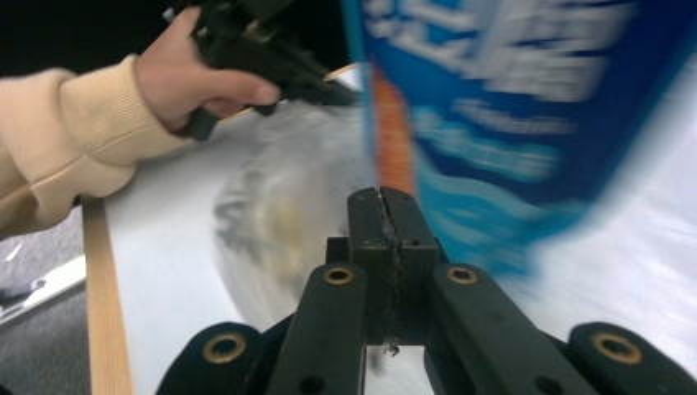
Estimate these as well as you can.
Camera-to-spot at (x=495, y=303) range? Tell me briefly. Answer: Close to 0.063 m.
Camera-to-spot at (x=265, y=328) range? Tell me briefly. Answer: Close to 0.205 m.
Camera-to-spot at (x=590, y=306) range? Tell me briefly. Answer: Close to 0.191 m.
